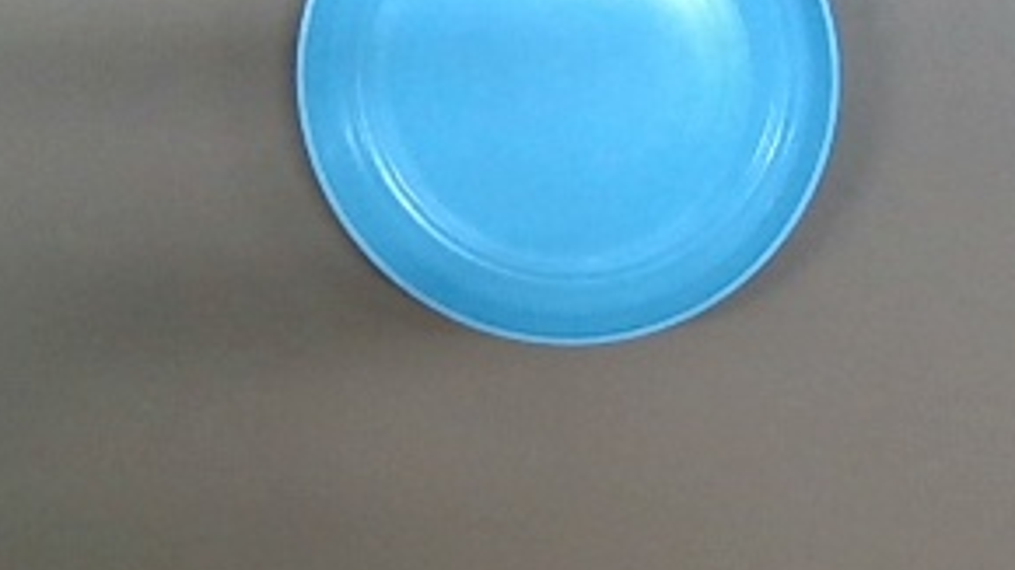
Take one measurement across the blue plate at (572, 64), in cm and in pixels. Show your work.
Physical span ≈ 19.6 cm
Edges: (299, 75), (838, 75)
Span in pixels = 838 - 299 = 539 px
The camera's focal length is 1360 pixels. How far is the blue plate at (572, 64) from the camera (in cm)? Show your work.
Distance = focal length * physical span / span in pixels = 1360 * 19.6 / 539 = 49.5 cm
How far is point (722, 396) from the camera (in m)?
0.54
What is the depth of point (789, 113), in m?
0.51
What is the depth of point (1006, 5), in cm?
51.4
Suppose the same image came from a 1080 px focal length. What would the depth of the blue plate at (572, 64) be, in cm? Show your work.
Distance = focal length * physical span / span in pixels = 1080 * 19.6 / 539 = 39.3 cm
